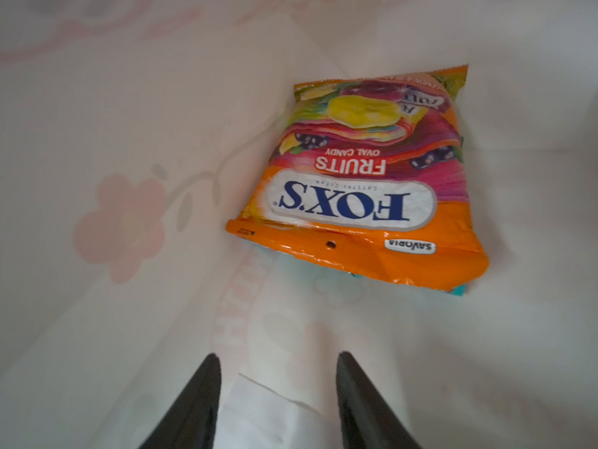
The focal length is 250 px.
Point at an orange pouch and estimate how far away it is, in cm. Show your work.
Position in the image: (360, 200)
Endpoints: (250, 199), (464, 177)
Size in the image = sqrt((464 - 250)^2 + (199 - 177)^2) = 215 px
Real size: about 12.2 cm
Depth = focal length * real size / size in the image = 250 * 12.2 / 215 = 14.2 cm
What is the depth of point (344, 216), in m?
0.14
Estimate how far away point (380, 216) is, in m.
0.14
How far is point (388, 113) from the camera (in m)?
0.17
